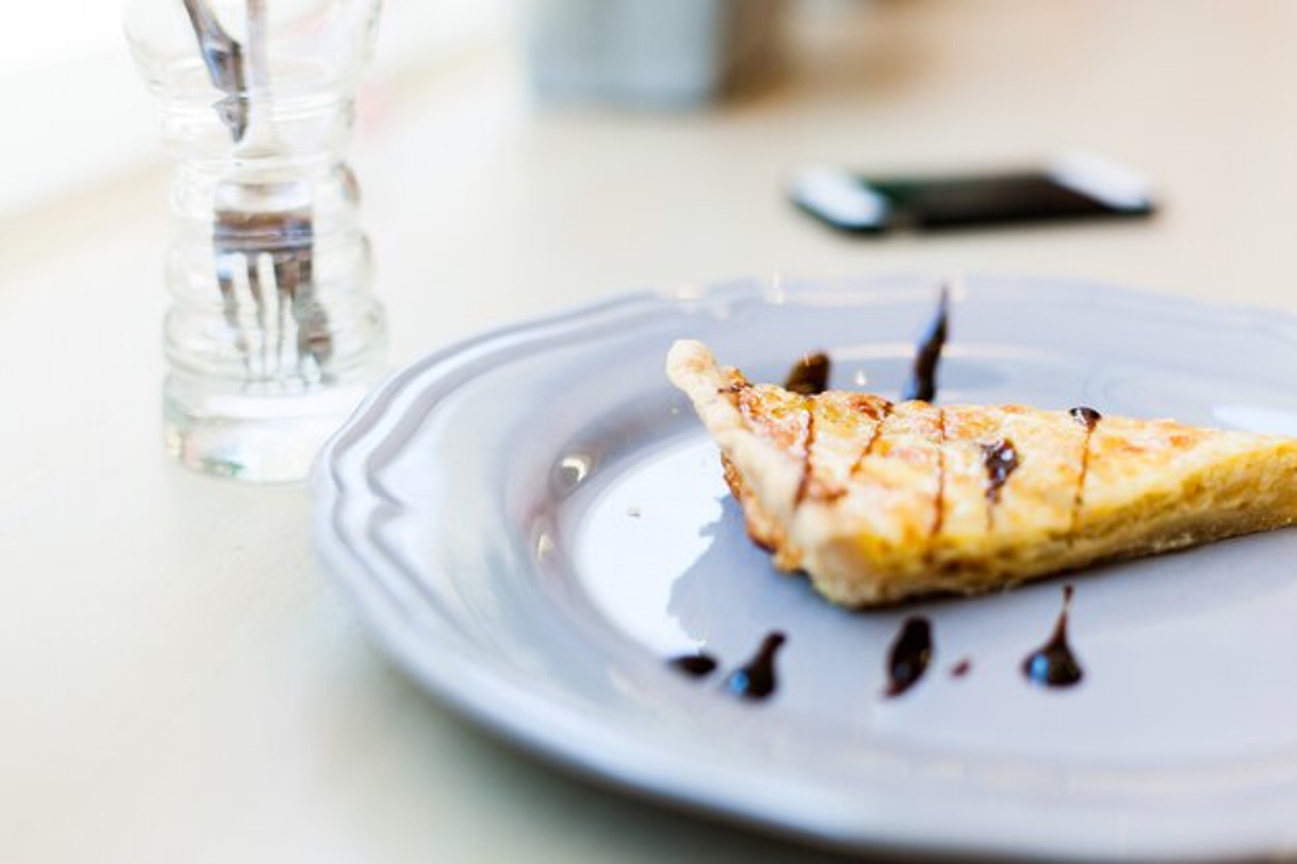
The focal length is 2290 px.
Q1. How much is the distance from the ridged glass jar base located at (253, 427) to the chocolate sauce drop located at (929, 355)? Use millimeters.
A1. It's about 166 mm.

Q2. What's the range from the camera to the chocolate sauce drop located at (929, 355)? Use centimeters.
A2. 56.6 cm.

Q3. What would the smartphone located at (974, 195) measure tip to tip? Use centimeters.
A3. My estimate is 11.5 cm.

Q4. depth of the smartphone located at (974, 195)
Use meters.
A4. Approximately 0.749 m.

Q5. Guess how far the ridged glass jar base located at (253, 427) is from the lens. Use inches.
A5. Approximately 20.4 in.

